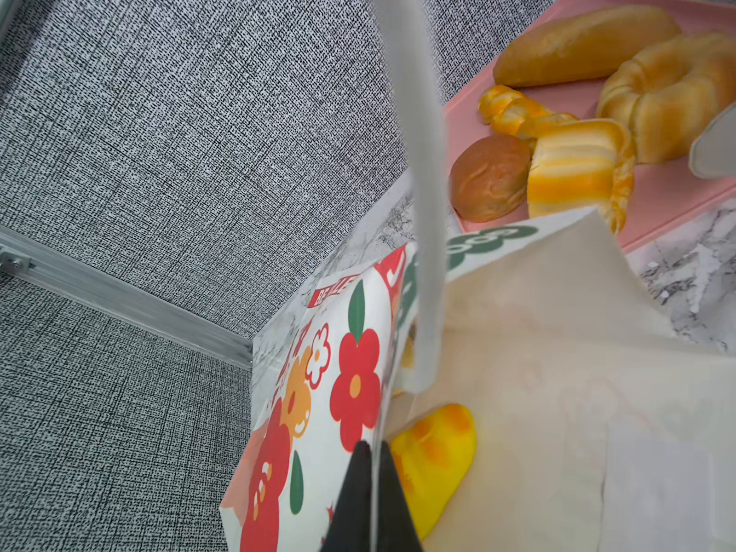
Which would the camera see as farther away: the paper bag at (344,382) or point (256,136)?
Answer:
The farther one is point (256,136).
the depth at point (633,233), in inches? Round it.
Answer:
9 inches.
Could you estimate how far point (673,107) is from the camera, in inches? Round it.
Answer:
The camera is 9 inches from point (673,107).
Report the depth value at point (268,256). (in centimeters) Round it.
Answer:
The depth is 60 centimeters.
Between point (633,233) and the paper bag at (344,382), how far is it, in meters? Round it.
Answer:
About 0.26 meters apart.
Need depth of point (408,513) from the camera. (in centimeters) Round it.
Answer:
It's about 6 centimeters away.
